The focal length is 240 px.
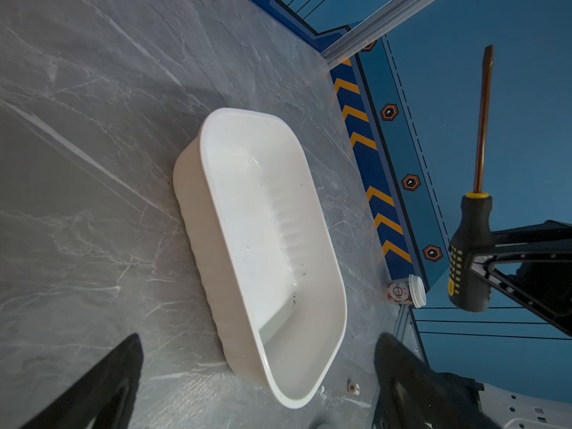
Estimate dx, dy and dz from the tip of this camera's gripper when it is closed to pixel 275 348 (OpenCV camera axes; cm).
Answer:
(-0.3, 8.9, 17.4)

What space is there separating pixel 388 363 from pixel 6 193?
0.215 m

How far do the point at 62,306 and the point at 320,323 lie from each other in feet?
0.831

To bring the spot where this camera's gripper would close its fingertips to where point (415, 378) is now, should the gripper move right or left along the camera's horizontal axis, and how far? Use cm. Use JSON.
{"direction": "right", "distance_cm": 5.0}

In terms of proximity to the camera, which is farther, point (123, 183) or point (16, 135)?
point (123, 183)

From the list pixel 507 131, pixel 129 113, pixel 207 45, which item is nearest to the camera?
pixel 129 113

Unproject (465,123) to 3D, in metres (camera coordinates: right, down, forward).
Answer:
(0.444, -0.213, 0.649)

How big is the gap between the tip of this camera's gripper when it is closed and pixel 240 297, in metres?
0.086

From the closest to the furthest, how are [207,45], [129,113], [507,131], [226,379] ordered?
[129,113]
[226,379]
[207,45]
[507,131]

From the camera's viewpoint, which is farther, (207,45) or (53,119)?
(207,45)

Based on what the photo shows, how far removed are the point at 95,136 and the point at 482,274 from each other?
329 mm

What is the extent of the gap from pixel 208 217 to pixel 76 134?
0.366ft

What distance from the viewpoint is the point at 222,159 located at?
0.276 metres

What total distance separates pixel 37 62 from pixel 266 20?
1.379 ft

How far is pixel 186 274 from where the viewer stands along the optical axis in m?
0.209

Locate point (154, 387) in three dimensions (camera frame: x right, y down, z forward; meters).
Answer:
(-0.098, 0.120, 0.170)

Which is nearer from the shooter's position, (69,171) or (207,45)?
(69,171)

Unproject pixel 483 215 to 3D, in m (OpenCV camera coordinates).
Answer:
(0.156, 0.001, 0.209)

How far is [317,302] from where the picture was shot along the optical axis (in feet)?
1.058

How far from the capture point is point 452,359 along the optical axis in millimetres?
773

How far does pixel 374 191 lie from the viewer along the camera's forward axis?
782 mm

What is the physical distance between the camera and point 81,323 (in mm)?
143

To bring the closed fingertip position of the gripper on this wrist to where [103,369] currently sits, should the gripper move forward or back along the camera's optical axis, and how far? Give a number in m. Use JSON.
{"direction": "back", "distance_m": 0.027}

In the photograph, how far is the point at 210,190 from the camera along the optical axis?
0.171 meters

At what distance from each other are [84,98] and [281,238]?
0.250 m

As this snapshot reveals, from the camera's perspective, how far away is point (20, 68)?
5.58 inches

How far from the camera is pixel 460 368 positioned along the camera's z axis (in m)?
0.768
